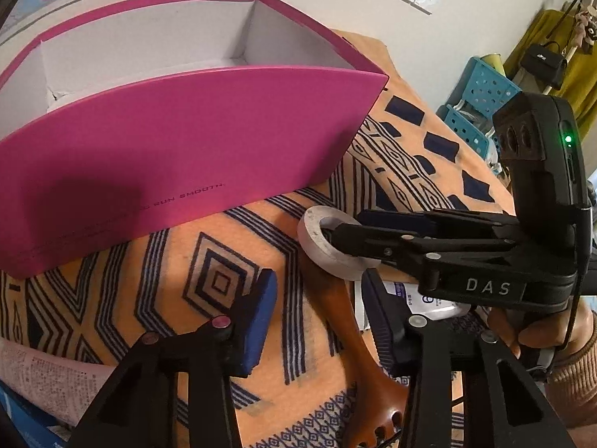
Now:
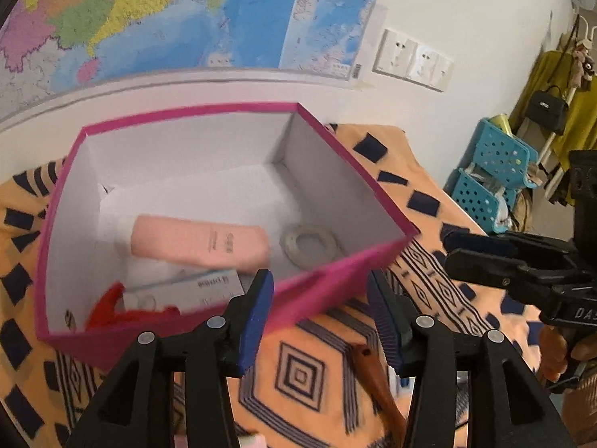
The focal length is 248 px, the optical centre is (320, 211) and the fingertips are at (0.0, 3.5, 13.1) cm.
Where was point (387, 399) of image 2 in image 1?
[351, 332]
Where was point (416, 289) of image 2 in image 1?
[394, 187]
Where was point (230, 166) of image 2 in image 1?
[184, 60]
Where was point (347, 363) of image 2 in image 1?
[292, 269]
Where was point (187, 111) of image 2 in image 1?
[140, 1]
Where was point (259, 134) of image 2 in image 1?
[217, 24]
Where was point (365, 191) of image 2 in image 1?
[328, 57]
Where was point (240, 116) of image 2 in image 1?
[197, 4]
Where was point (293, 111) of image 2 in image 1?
out of view
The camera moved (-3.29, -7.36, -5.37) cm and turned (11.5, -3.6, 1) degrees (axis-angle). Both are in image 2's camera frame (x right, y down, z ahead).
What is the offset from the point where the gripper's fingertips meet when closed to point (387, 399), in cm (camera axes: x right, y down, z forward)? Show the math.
In image 1: (351, 332)
Lens distortion: too large to triangulate
Depth by eye ≈ 17.1 cm
Right of the camera ≈ 6.1 cm
Down from the camera ≈ 17.1 cm
Offset = (right, down, depth) - fingertips = (6.1, 17.1, 17.1) - (0.0, 3.5, 13.1) = (6.1, 13.6, 4.0) cm
If I closed now, would that point be between the fingertips? no
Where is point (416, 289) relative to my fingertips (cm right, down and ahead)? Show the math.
In image 1: (394, 187)
Lens distortion: too large to triangulate
Depth by eye ≈ 28.2 cm
Right of the camera ≈ 12.1 cm
Down from the camera ≈ 9.7 cm
Offset = (right, down, depth) - fingertips = (12.1, 9.7, 28.2) - (0.0, 3.5, 13.1) = (12.1, 6.2, 15.1) cm
If I closed now, would that point be between the fingertips? no
